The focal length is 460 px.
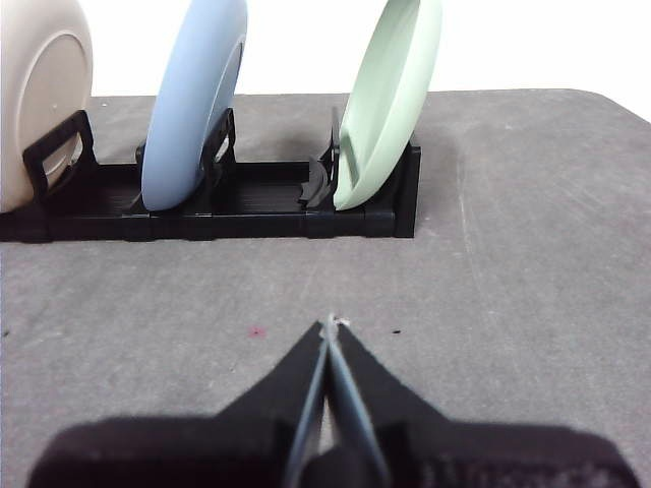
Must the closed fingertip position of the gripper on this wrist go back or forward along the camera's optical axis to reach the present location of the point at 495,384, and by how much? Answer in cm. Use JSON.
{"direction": "forward", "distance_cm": 12.5}

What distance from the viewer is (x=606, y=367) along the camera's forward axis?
0.877ft

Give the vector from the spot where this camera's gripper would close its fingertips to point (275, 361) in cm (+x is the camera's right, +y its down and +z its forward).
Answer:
(-3.5, 4.5, 14.0)

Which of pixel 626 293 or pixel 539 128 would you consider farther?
pixel 539 128

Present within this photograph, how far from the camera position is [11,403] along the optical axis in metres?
0.250

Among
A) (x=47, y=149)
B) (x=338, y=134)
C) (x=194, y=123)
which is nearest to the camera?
(x=194, y=123)

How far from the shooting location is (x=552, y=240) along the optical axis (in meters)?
0.377

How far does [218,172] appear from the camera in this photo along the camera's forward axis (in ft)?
1.302

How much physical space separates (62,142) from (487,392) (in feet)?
1.281

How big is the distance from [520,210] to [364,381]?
1.209 feet

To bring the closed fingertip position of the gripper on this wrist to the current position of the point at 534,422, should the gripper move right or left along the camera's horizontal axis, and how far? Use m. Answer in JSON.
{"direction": "right", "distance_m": 0.104}

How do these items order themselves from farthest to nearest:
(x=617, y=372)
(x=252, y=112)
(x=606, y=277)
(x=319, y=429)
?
1. (x=252, y=112)
2. (x=606, y=277)
3. (x=617, y=372)
4. (x=319, y=429)

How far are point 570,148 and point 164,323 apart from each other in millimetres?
477

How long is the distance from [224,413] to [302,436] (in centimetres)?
1.4

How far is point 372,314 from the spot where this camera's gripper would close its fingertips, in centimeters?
17.6

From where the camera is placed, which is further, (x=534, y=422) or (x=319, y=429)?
(x=534, y=422)

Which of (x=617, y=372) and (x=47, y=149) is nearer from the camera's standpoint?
(x=617, y=372)

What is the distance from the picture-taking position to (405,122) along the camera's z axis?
0.995 feet

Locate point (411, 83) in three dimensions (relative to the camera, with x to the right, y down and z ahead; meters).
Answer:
(0.049, -0.101, 0.291)

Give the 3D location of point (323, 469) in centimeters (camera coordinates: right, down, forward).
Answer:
(-0.3, 6.3, 12.8)

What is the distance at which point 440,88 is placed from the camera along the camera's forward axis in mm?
720

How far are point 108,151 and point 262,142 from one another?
181 millimetres

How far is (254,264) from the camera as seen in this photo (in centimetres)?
35.5

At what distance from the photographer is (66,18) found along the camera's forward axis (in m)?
0.357

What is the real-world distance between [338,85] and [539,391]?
0.579 meters

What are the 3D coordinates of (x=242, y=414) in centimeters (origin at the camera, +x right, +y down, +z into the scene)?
(-1.5, 2.9, 7.8)

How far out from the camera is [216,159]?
1.293 feet
